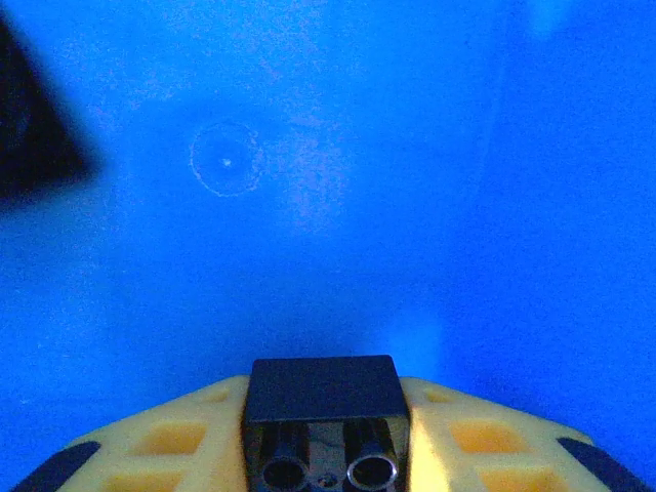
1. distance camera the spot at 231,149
It's 0.094 m away.
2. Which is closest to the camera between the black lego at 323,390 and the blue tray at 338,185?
Closer: the black lego
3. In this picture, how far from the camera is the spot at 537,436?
Around 0.064 m.
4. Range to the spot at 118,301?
Roughly 0.097 m.
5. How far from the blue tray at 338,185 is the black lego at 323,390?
It comes to 0.050 m.
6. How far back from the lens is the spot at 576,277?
It's 0.070 m away.
